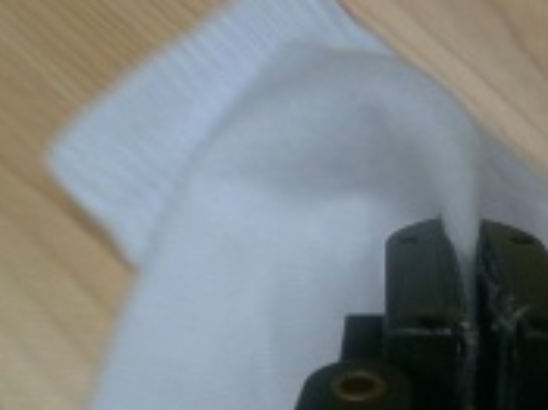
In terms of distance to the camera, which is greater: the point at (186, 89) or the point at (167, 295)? point at (186, 89)
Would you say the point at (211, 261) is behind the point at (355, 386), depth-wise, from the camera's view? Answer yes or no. yes
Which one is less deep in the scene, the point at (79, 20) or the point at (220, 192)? point at (220, 192)
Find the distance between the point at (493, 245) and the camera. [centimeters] 9.1
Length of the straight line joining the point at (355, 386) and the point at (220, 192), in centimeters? 6.0
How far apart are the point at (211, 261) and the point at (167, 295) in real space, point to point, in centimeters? 1.1
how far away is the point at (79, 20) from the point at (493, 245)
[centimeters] 12.6
